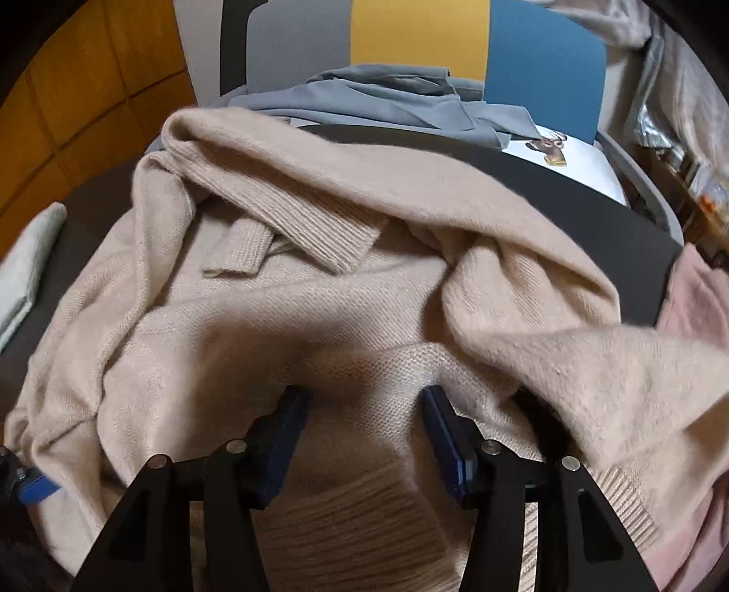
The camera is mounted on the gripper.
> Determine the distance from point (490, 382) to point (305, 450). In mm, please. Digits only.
81
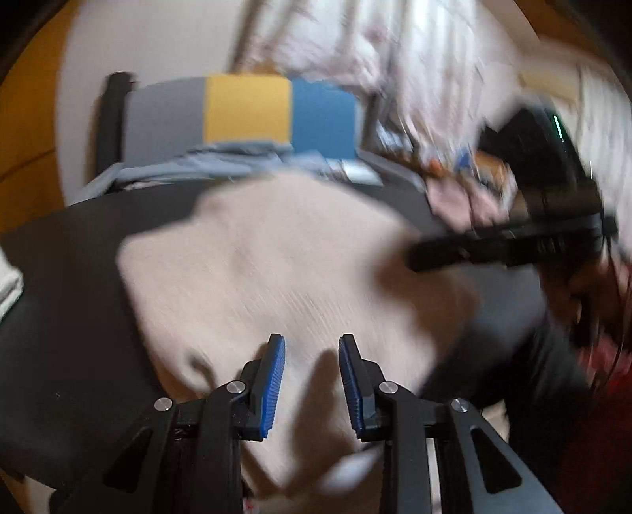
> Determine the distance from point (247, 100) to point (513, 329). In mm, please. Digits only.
1152
